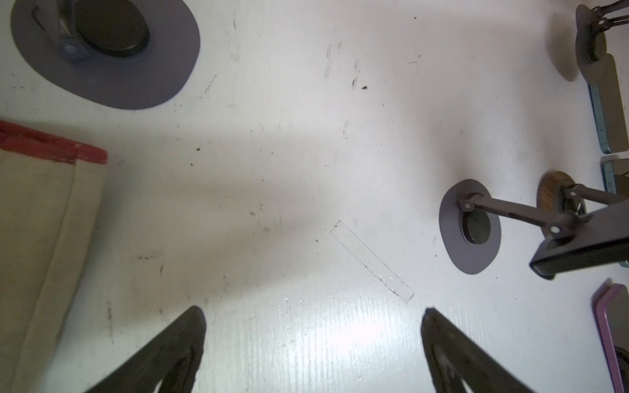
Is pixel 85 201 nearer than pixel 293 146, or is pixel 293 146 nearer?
pixel 85 201

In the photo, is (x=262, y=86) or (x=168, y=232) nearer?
(x=168, y=232)

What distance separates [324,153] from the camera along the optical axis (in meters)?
0.170

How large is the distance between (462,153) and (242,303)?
0.240 meters

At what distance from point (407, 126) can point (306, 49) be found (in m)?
0.108

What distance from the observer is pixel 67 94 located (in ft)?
0.390

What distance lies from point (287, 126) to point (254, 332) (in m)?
0.132

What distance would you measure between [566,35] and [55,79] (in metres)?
0.595

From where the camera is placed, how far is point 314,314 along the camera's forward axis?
15.4 centimetres

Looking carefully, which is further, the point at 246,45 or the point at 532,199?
the point at 532,199

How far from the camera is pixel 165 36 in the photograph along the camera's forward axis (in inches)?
5.43

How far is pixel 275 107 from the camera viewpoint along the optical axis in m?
0.159

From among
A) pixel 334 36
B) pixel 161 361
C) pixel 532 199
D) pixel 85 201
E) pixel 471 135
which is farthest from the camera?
pixel 532 199

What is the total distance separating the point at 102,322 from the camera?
11.4cm

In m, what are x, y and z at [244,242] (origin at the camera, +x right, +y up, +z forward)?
(-0.045, -0.029, 0.143)

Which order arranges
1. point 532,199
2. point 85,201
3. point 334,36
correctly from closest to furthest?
1. point 85,201
2. point 334,36
3. point 532,199

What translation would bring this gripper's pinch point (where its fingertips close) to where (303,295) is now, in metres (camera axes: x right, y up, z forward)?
(-0.006, -0.014, 0.059)

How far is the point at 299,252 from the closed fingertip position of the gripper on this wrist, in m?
0.063

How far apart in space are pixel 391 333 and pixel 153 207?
189mm

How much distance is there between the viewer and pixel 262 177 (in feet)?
0.495

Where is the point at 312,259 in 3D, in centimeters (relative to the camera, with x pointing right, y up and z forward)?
(-0.1, -4.3, 15.8)

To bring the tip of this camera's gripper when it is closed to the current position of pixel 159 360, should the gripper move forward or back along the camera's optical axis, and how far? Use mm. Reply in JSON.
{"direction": "back", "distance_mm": 26}

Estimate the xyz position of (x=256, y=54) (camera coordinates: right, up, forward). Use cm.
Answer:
(-4.1, 9.5, 15.8)

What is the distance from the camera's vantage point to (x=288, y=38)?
0.553ft

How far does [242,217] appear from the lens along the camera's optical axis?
5.66 inches

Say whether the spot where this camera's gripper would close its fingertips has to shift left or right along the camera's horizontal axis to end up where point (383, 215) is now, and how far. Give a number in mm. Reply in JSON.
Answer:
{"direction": "right", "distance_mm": 60}

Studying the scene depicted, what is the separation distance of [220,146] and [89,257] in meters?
0.088
